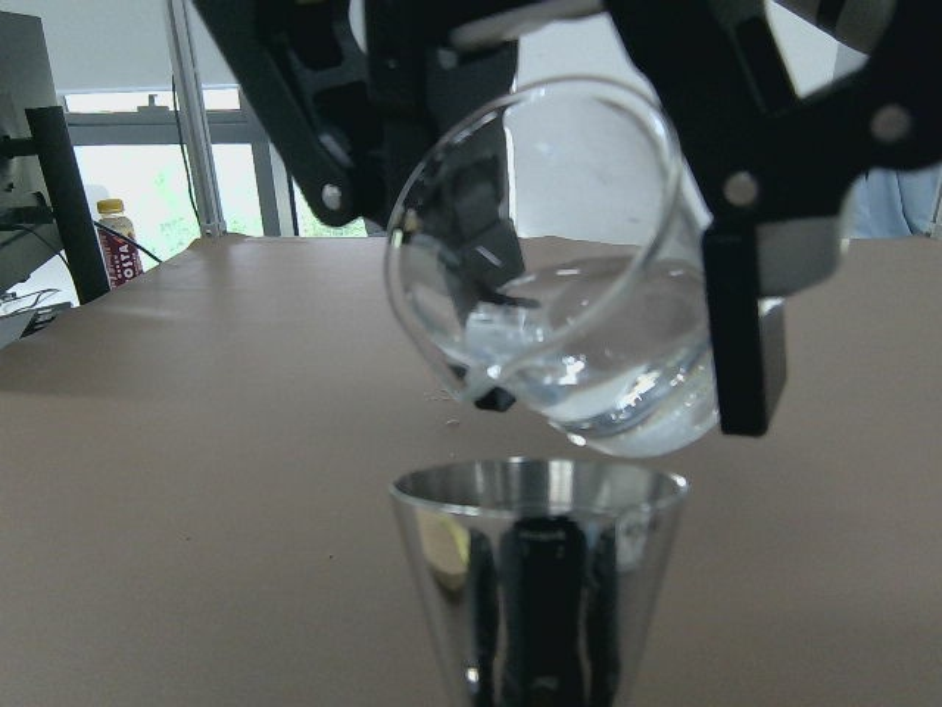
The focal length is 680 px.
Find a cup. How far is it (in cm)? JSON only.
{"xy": [537, 558], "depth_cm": 9.0}
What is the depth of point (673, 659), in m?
0.338
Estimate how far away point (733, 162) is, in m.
0.099
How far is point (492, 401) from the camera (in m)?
0.127
